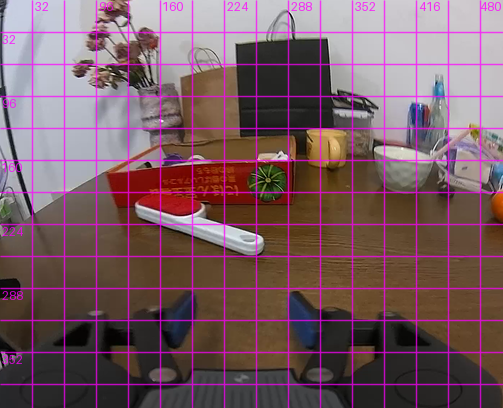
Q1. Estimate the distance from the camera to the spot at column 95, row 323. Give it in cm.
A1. 7.2

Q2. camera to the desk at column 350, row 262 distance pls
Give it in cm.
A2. 27.0

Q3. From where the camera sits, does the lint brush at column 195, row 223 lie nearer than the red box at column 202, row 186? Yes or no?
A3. Yes.

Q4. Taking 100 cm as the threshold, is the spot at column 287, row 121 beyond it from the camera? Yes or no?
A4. No.

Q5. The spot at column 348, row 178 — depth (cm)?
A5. 51.3

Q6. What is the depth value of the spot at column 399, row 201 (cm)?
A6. 40.6

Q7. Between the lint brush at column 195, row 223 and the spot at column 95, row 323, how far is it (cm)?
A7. 26.2

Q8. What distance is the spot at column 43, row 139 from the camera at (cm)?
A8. 109.5

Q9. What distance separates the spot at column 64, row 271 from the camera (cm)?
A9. 28.1

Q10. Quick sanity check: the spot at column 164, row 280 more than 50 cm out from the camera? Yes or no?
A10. No.

